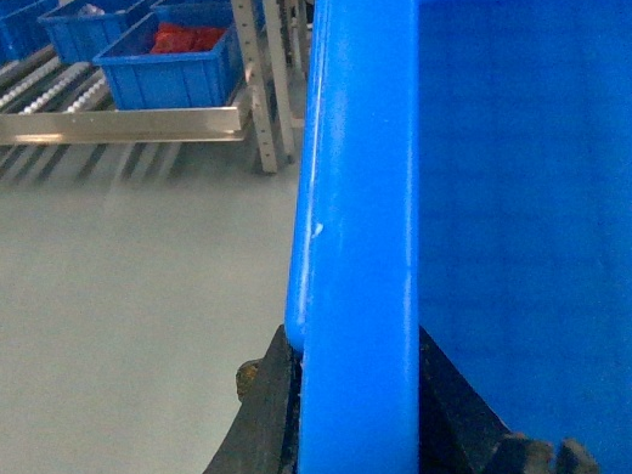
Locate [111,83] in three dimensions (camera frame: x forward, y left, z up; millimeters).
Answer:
(1351, 570, 430)

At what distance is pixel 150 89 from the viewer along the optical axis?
1359 mm

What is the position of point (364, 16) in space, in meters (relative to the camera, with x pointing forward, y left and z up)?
(0.081, -0.008, 0.037)

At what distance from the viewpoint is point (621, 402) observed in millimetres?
205

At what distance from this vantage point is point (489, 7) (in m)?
0.27

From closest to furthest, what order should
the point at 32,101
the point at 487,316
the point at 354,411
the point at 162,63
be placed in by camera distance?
the point at 354,411 < the point at 487,316 < the point at 162,63 < the point at 32,101

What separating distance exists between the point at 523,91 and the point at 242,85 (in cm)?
131.2

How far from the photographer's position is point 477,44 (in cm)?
26.1

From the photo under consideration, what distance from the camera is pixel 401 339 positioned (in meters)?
0.07

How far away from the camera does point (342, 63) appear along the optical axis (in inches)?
3.10

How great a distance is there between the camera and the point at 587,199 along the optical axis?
9.19 inches

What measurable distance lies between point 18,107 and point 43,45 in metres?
0.51

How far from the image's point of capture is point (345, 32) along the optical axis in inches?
3.17

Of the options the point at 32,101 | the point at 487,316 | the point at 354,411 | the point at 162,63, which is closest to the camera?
the point at 354,411

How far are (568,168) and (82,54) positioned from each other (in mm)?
1989

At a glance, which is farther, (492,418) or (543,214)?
(543,214)

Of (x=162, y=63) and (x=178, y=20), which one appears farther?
(x=178, y=20)

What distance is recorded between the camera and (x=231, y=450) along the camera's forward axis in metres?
0.06

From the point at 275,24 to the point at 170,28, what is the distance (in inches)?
19.56

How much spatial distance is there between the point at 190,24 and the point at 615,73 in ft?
5.49

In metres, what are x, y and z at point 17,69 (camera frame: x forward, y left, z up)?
(1.785, 1.106, 0.622)

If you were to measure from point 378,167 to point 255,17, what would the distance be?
4.497 feet

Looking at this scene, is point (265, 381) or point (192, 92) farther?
point (192, 92)
